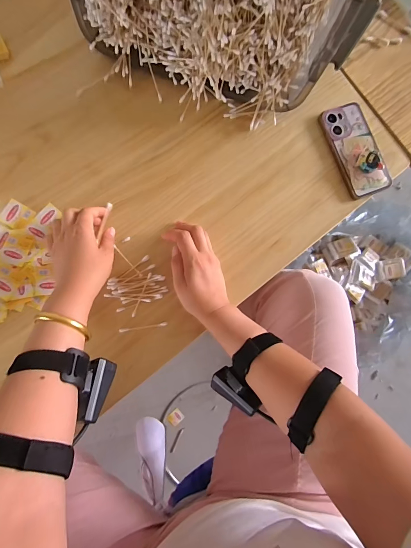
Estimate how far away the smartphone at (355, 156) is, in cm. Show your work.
Edge pixels: (336, 107), (374, 194)
Physical size parallel to the image plane ~ 16.3 cm
Apparent size = sqrt((374 - 336)**2 + (194 - 107)**2) = 95 px
Focal length ~ 290 px
Depth = focal length * physical size / apparent size = 290 * 16.3 / 95 = 49.8 cm
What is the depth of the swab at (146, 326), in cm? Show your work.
Edge pixels: (118, 331), (167, 324)
Physical size parallel to the image plane ~ 7.6 cm
Apparent size = sqrt((167 - 118)**2 + (331 - 324)**2) = 49 px
Depth = focal length * physical size / apparent size = 290 * 7.6 / 49 = 45.0 cm
